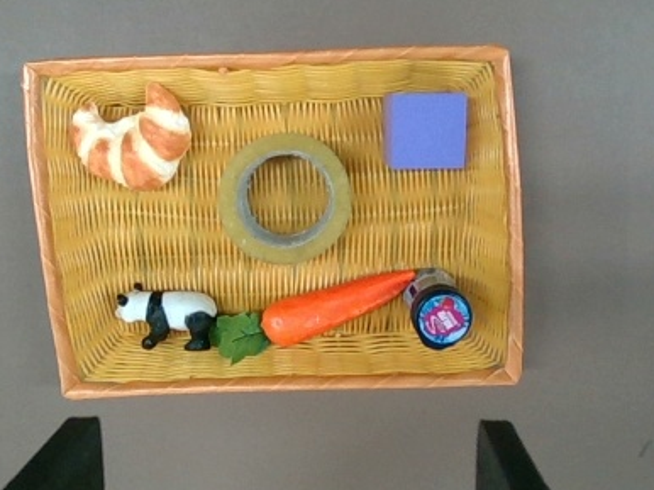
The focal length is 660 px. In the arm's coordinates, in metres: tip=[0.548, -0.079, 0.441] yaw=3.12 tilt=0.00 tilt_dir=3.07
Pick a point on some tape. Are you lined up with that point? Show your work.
Tape: pixel (282, 248)
Where the gripper would land: (317, 244)
Gap right in the picture ~ -0.030 m
Gap up in the picture ~ -0.003 m
Picture right, in the arm's axes = (cos(yaw), sin(yaw)) = (cos(3.12), sin(3.12)) = (-1.000, 0.022)
Picture up, in the arm's axes = (-sin(yaw), cos(yaw)) = (-0.022, -1.000)
Move = gap right * picture right + gap up * picture up = -0.030 * (-1.000, 0.022) + (-0.003) * (-0.022, -1.000) = (0.030, 0.002) m
New position = tip + move = (0.548, -0.079) + (0.030, 0.002) = (0.578, -0.077) m
Distance to move = sqrt(0.030**2 + 0.002**2) = 0.030 m
Lined up (within 0.02 m)? 0.030 >= 0.02, so no
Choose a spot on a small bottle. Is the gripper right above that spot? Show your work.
Small bottle: pixel (436, 302)
Where the gripper would land: (317, 244)
Gap right in the picture ~ 0.095 m
Gap up in the picture ~ -0.043 m
Picture right, in the arm's axes = (cos(yaw), sin(yaw)) = (cos(3.12), sin(3.12)) = (-1.000, 0.022)
Picture up, in the arm's axes = (-sin(yaw), cos(yaw)) = (-0.022, -1.000)
Move = gap right * picture right + gap up * picture up = 0.095 * (-1.000, 0.022) + (-0.043) * (-0.022, -1.000) = (-0.094, 0.045) m
New position = tip + move = (0.548, -0.079) + (-0.094, 0.045) = (0.454, -0.034) m
Distance to move = sqrt((-0.094)**2 + 0.045**2) = 0.104 m
Lined up (within 0.02 m)? 0.104 >= 0.02, so no
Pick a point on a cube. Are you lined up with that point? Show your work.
Cube: pixel (424, 121)
Where the gripper would land: (317, 244)
Gap right in the picture ~ 0.089 m
Gap up in the picture ~ 0.101 m
Picture right, in the arm's axes = (cos(yaw), sin(yaw)) = (cos(3.12), sin(3.12)) = (-1.000, 0.022)
Picture up, in the arm's axes = (-sin(yaw), cos(yaw)) = (-0.022, -1.000)
Move = gap right * picture right + gap up * picture up = 0.089 * (-1.000, 0.022) + 0.101 * (-0.022, -1.000) = (-0.091, -0.099) m
New position = tip + move = (0.548, -0.079) + (-0.091, -0.099) = (0.457, -0.178) m
Distance to move = sqrt((-0.091)**2 + (-0.099)**2) = 0.134 m
Lined up (within 0.02 m)? 0.134 >= 0.02, so no
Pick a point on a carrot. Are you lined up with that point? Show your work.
Carrot: pixel (304, 316)
Where the gripper would land: (317, 244)
Gap right in the picture ~ -0.014 m
Gap up in the picture ~ -0.066 m
Picture right, in the arm's axes = (cos(yaw), sin(yaw)) = (cos(3.12), sin(3.12)) = (-1.000, 0.022)
Picture up, in the arm's axes = (-sin(yaw), cos(yaw)) = (-0.022, -1.000)
Move = gap right * picture right + gap up * picture up = -0.014 * (-1.000, 0.022) + (-0.066) * (-0.022, -1.000) = (0.015, 0.066) m
New position = tip + move = (0.548, -0.079) + (0.015, 0.066) = (0.563, -0.013) m
Distance to move = sqrt(0.015**2 + 0.066**2) = 0.068 m
Lined up (within 0.02 m)? 0.068 >= 0.02, so no
